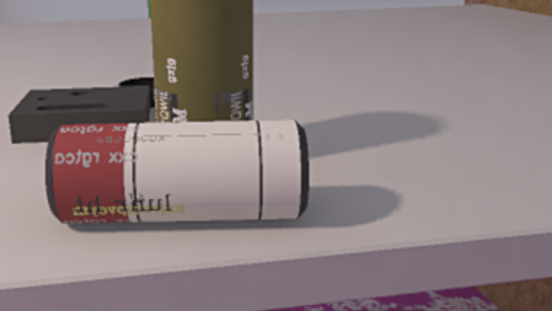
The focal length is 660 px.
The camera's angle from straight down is 71°.
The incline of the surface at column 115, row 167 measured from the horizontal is 64°.
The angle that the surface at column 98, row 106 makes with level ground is 3°.
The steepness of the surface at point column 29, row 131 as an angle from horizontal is 90°.
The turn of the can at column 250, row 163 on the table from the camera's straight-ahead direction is 85°.
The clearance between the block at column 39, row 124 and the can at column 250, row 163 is 12.0 cm.
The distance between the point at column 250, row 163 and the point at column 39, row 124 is 22.5 cm.
